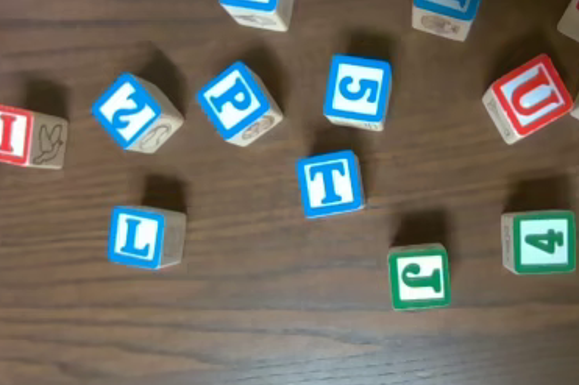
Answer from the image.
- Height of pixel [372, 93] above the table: 31 millimeters
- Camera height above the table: 289 millimeters
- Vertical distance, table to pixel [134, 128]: 30 millimeters
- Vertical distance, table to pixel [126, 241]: 30 millimeters
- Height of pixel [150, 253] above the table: 30 millimeters
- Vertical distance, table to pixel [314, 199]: 31 millimeters
